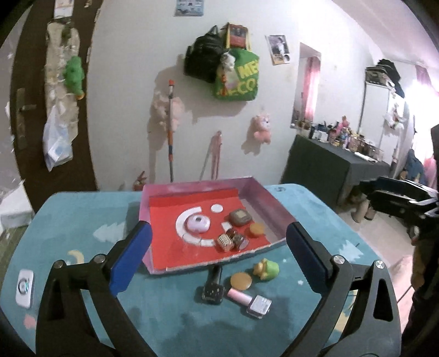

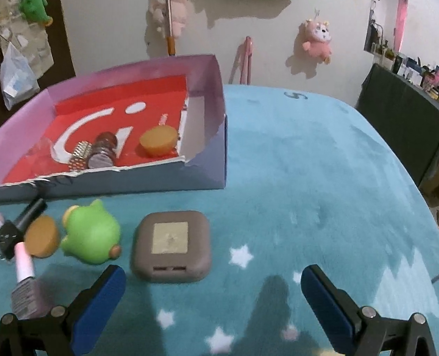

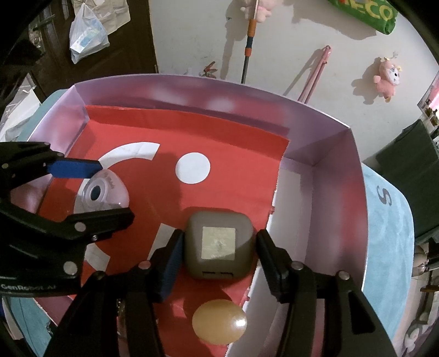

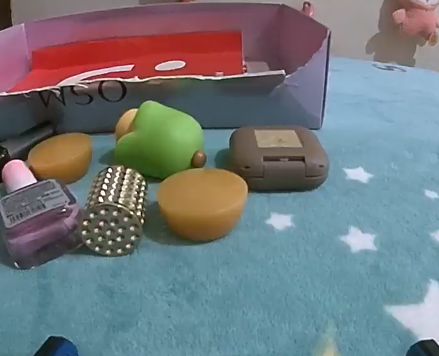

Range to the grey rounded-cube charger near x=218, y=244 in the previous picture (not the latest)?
4.2 inches

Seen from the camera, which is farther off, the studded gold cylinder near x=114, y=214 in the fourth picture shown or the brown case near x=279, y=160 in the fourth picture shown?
The brown case

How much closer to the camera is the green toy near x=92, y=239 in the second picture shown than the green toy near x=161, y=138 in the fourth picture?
3.0 inches

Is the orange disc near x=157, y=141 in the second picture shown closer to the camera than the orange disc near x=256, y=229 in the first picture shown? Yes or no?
Yes

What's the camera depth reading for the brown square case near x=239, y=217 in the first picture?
15.7 inches

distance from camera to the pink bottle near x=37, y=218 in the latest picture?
5.5 inches

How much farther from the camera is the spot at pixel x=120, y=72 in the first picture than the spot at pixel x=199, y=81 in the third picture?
30.6 inches

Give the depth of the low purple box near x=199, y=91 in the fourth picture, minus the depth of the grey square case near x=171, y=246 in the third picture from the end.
4.5 inches

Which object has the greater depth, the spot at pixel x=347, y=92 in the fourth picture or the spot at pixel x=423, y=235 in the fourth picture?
The spot at pixel x=347, y=92 in the fourth picture

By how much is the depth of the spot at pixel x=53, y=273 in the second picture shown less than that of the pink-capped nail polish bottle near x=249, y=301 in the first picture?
3.9 inches

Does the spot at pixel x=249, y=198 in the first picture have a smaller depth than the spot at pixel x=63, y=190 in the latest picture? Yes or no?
No

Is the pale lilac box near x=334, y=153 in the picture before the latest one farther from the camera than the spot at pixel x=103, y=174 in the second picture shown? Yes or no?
No

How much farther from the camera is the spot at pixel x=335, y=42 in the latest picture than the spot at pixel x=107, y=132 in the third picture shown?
41.5 inches

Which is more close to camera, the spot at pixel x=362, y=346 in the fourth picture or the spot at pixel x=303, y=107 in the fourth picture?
The spot at pixel x=362, y=346 in the fourth picture

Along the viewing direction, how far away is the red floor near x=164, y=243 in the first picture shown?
12.8 inches

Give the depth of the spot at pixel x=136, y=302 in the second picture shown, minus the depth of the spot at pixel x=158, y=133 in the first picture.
-42.3 inches

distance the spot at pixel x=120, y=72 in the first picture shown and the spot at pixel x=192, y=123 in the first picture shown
27.0 inches

